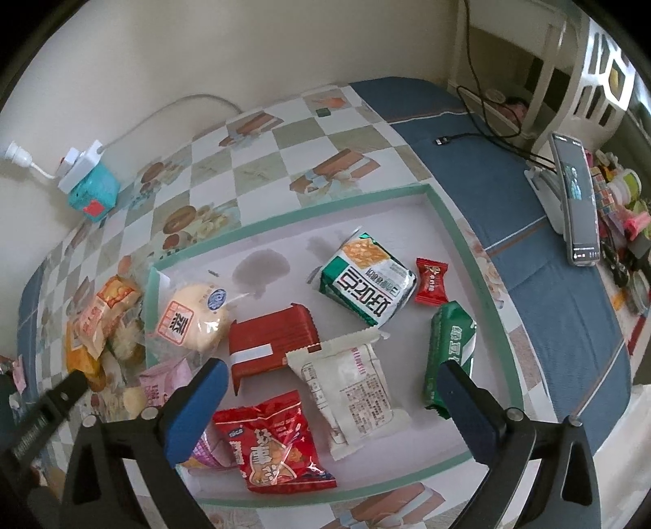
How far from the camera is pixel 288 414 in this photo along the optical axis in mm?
143

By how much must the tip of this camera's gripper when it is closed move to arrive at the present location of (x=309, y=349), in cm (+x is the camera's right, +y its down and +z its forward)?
(-1.5, 0.7, 3.9)

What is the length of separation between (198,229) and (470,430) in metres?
0.301

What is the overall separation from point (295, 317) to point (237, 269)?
0.089 meters

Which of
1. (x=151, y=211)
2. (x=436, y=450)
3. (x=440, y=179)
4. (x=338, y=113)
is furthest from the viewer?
(x=338, y=113)

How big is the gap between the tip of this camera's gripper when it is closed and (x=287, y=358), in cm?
5.1

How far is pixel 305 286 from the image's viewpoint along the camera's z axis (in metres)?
0.216

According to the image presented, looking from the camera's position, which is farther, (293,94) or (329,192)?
(293,94)

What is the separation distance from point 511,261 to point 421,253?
0.341 ft

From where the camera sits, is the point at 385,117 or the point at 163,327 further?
the point at 385,117

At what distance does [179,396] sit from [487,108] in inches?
22.07

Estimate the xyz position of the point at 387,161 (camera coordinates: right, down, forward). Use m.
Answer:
(0.068, -0.148, 0.263)

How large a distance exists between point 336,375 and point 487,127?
429mm

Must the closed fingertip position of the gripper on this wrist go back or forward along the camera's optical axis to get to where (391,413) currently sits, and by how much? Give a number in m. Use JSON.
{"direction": "forward", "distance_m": 0.031}

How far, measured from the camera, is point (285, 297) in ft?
0.700

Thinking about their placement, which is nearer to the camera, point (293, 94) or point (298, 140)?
point (298, 140)

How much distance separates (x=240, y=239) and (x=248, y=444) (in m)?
0.175

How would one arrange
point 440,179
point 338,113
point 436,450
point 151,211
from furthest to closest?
point 338,113, point 151,211, point 440,179, point 436,450

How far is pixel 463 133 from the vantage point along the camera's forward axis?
11.11 inches

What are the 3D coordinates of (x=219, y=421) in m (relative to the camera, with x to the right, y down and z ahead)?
(-0.079, 0.096, 0.146)

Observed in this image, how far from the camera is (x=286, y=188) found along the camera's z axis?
0.262 metres

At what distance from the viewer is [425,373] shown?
0.178m

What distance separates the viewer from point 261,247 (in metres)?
0.234

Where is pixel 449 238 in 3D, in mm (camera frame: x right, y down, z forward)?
(109, -44, 207)

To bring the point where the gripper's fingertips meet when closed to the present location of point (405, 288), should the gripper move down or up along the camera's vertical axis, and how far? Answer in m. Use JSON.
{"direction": "up", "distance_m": 0.035}

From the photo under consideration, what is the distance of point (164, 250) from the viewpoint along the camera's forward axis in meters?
0.253

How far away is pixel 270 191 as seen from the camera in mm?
263
